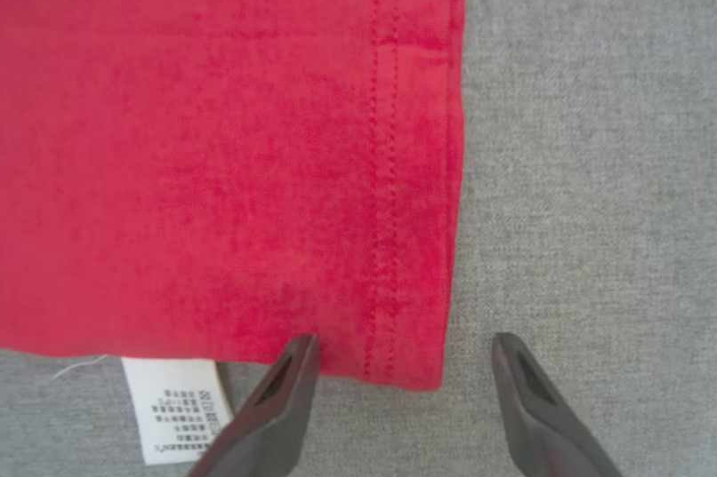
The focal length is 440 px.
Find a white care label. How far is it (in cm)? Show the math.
Location: (175, 409)
Edges: (134, 415), (226, 394)
Size in pixels = √((226 − 134)² + (415 − 394)²) = 94 px
True size ≈ 2.4 cm
Distance = focal length × true size / size in pixels = 440 × 2.4 / 94 = 11.2 cm
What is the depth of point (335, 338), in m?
0.11
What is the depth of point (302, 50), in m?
0.10
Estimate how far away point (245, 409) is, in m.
0.08
